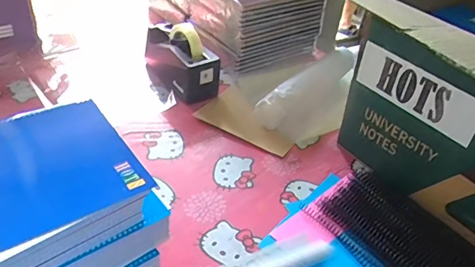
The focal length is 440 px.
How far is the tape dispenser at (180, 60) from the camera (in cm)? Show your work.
Opposite edges: (146, 40), (218, 90)
Physical size ≈ 18.6 cm
Size in pixels = sqrt((218 - 146)^2 + (90 - 40)^2) = 88 px
Depth = focal length * physical size / size in pixels = 440 * 18.6 / 88 = 93.0 cm
